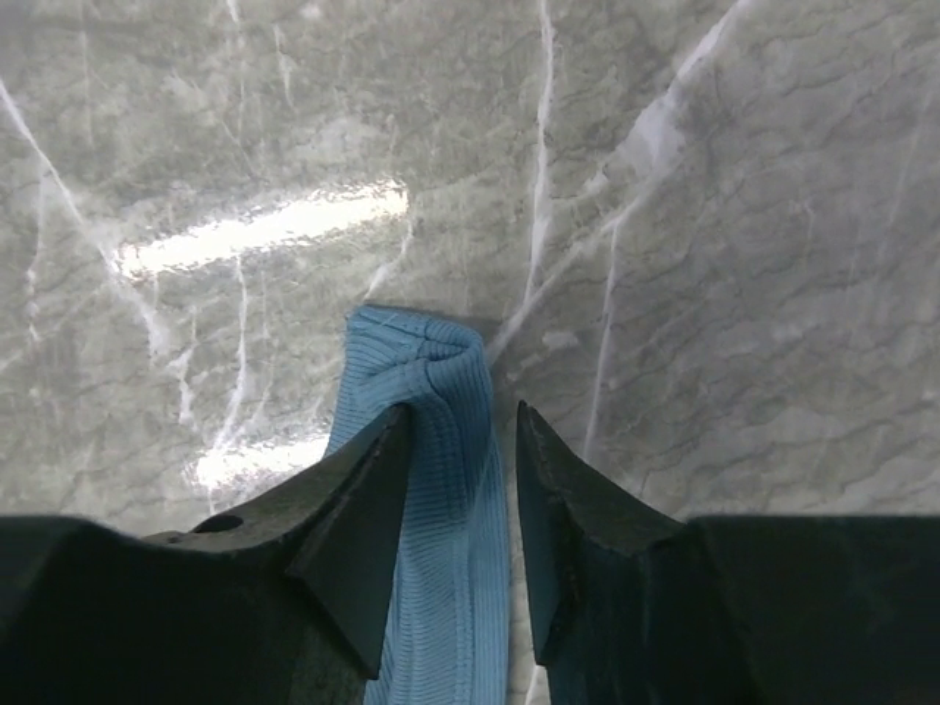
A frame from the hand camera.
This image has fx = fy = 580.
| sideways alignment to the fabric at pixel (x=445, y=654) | 0.005 meters left. |
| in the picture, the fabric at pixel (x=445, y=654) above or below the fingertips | Below. |
